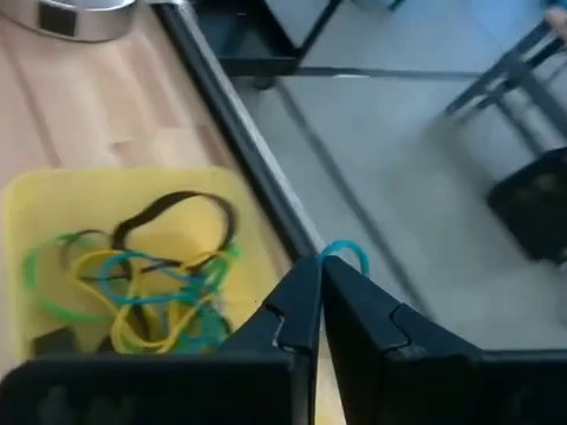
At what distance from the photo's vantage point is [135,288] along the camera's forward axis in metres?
0.230

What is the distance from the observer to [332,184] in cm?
180.2

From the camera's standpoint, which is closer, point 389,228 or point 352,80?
point 389,228

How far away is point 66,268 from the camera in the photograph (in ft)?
0.761

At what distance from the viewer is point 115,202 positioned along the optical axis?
228 millimetres

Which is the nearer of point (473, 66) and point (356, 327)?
point (356, 327)

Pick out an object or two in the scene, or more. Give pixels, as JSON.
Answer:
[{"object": "teal rubber band", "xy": [343, 250]}]

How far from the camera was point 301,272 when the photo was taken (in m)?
0.093

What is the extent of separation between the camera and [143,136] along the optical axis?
313 millimetres

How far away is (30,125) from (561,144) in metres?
3.195

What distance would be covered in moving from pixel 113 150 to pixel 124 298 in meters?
0.126

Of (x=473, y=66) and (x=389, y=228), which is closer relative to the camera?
(x=389, y=228)

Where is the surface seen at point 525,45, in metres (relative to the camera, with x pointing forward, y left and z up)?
(2.372, -1.531, 1.059)

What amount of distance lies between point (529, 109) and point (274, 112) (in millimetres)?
2058

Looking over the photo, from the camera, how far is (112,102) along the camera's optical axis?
12.44 inches

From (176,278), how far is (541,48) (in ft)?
10.017

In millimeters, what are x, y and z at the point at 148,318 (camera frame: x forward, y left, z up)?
(220, 77, -60)

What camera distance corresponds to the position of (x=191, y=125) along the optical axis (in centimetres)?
34.5
